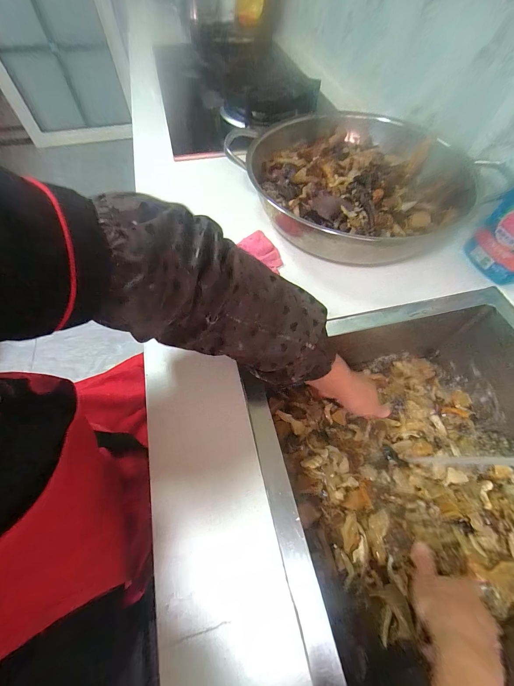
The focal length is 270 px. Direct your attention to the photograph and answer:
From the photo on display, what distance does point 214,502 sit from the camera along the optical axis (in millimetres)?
264

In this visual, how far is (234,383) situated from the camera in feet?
1.075

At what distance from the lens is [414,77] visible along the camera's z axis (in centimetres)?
60.4

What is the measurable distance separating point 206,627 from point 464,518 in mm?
372

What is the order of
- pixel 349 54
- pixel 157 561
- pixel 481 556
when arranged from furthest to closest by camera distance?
pixel 349 54 → pixel 481 556 → pixel 157 561

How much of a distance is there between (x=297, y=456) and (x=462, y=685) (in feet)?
0.793

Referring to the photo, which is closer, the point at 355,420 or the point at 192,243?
the point at 192,243

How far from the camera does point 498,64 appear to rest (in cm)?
41.4

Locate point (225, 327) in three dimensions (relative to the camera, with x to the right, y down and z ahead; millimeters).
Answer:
(-29, -14, 246)

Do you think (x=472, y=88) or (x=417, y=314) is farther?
(x=472, y=88)

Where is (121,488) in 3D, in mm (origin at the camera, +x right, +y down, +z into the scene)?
(-185, 198, 368)

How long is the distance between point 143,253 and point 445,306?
40.0 centimetres

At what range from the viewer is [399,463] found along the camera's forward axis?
426 millimetres

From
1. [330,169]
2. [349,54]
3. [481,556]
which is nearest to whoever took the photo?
[481,556]

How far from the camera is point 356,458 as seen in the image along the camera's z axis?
41.4 centimetres

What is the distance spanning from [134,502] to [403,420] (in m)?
0.445

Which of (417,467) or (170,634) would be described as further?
(417,467)

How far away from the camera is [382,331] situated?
1.279ft

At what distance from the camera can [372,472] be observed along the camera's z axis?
1.346 feet

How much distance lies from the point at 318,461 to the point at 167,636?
0.830ft

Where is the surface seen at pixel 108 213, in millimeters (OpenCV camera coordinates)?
(-97, -85, 177)

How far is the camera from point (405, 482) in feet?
1.351

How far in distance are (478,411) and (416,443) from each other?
0.359ft
